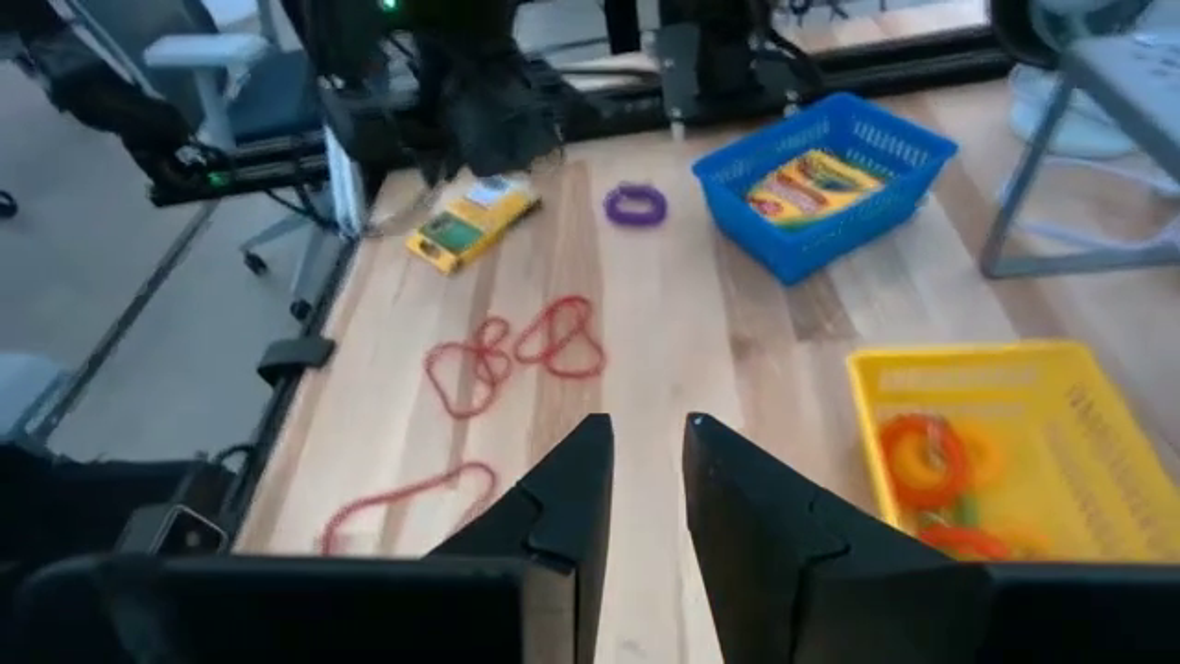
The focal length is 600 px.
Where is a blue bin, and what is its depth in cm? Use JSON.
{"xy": [841, 126], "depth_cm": 48.4}
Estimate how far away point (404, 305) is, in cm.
49.3
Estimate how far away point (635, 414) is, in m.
0.384
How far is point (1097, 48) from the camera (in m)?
0.290
